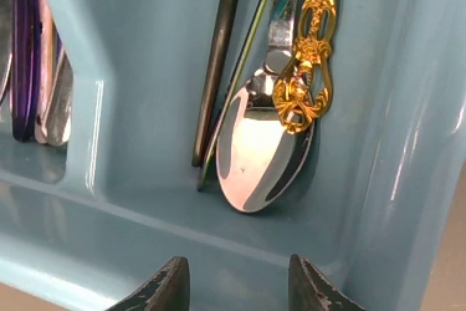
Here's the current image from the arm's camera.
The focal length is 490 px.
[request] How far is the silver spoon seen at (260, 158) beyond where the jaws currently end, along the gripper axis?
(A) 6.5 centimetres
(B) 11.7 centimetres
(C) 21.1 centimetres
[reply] A
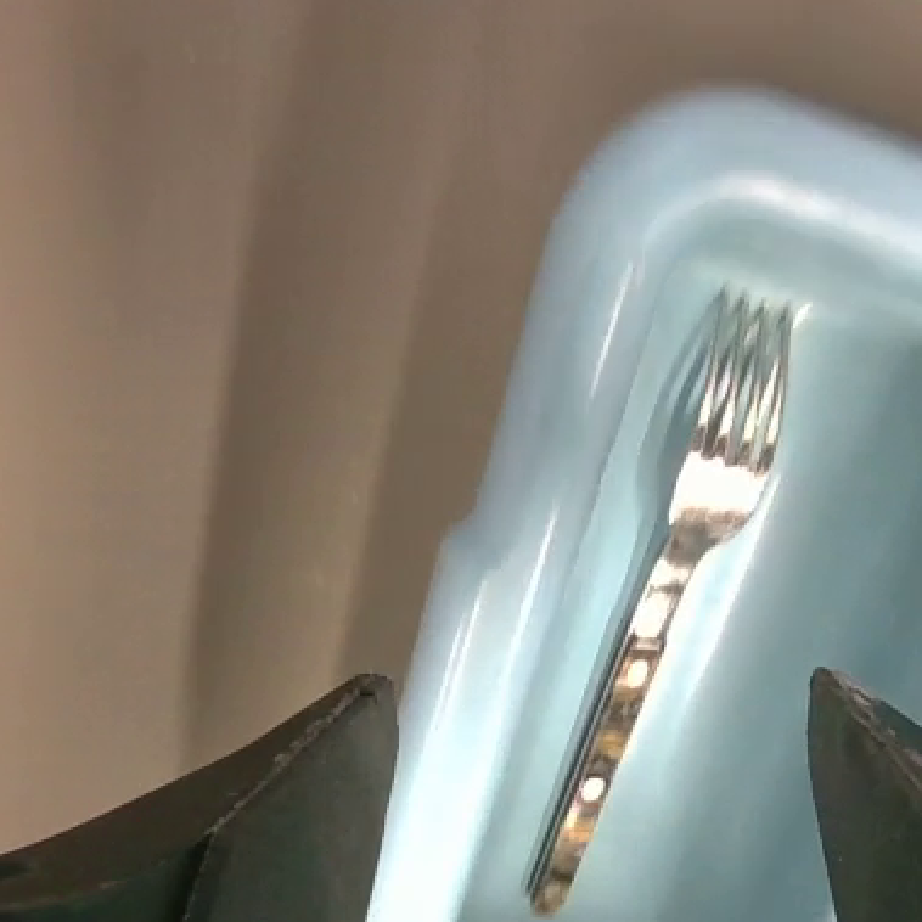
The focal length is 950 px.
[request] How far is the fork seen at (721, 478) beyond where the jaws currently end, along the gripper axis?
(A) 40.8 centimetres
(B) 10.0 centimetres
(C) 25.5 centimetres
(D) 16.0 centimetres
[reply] B
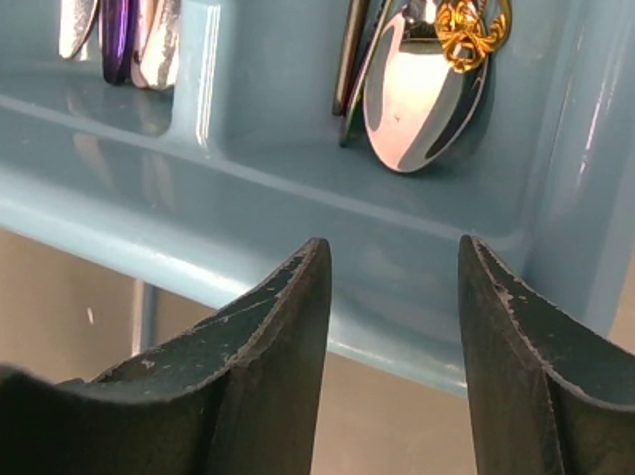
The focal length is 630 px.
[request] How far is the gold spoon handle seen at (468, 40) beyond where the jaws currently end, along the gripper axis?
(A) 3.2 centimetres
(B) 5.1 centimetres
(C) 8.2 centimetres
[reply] C
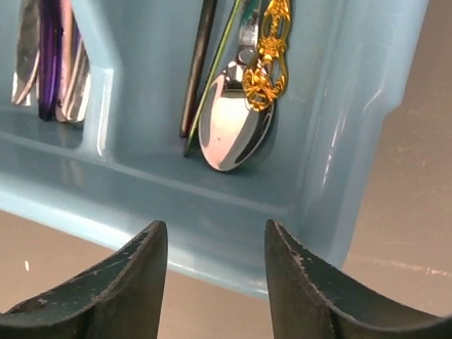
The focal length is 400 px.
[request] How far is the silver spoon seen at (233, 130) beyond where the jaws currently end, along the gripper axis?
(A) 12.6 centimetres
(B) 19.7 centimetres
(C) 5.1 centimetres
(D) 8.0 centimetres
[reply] D
